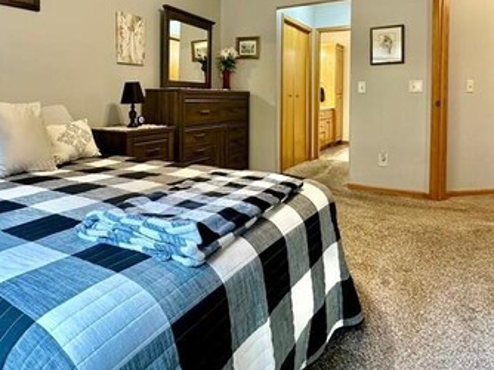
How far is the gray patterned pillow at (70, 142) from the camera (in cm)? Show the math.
Edge pixels: (52, 145), (94, 136)
Physical size ≈ 25.3 cm
Apparent size = √((94 - 52)² + (145 - 136)²) = 43 px
Focal length ≈ 410 px
Depth = focal length · physical size / apparent size = 410 · 25.3 / 43 = 241.2 cm
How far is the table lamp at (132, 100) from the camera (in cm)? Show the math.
Edge pixels: (132, 81), (132, 127)
Physical size ≈ 38.0 cm
Apparent size = 127 - 81 = 46 px
Depth = focal length · physical size / apparent size = 410 · 38.0 / 46 = 338.7 cm
